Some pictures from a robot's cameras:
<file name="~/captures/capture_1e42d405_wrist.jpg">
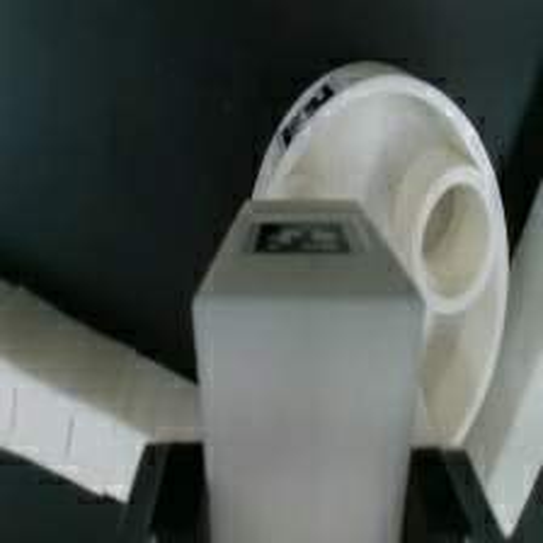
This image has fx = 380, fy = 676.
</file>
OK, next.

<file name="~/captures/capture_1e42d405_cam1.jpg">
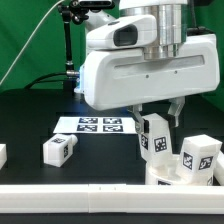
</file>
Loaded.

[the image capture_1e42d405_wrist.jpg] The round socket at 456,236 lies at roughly 160 mm from the camera.
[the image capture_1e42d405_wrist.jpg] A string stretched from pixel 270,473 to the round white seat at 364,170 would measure 81 mm.
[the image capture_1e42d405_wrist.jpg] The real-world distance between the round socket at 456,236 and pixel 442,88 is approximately 35 mm.
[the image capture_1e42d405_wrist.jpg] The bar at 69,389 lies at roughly 147 mm from the camera.
